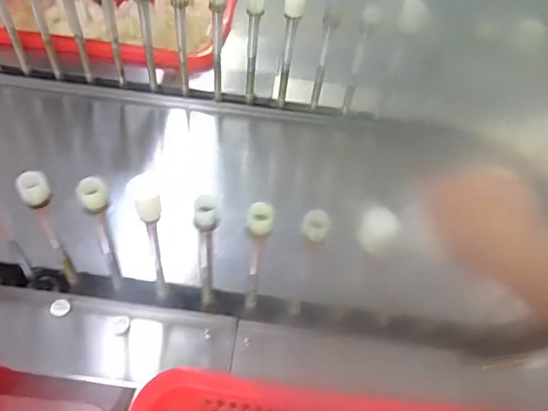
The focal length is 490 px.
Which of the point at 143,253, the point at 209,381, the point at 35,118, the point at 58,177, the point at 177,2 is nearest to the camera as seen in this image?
the point at 209,381

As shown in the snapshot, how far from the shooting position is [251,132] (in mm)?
839

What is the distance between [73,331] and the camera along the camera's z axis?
0.554 metres

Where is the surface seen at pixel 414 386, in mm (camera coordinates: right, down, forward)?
(192, 249, 673)

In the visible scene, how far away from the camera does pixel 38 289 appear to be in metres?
0.578

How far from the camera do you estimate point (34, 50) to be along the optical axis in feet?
2.570

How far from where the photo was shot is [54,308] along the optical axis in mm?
552

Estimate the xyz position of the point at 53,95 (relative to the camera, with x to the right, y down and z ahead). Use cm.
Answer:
(-35.8, -17.9, 78.1)

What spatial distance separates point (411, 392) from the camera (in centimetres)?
67.2

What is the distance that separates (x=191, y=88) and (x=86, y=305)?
1.212 ft

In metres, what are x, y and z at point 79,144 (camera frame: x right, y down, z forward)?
(-0.345, -0.108, 0.854)

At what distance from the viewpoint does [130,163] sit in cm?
89.5

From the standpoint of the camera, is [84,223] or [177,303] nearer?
[177,303]

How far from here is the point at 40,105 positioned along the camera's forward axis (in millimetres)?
802

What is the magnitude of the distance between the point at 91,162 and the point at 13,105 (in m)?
0.157

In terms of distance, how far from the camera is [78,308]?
55.8cm

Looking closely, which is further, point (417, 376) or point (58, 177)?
point (58, 177)

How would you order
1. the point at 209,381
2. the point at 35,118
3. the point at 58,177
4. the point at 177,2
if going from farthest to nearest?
1. the point at 58,177
2. the point at 35,118
3. the point at 177,2
4. the point at 209,381

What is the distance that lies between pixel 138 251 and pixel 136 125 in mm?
512

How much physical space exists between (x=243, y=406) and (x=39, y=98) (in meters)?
0.592

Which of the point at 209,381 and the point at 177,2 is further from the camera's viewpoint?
the point at 177,2

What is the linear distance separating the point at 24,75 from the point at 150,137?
8.40 inches

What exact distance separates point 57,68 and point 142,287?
38.2 cm
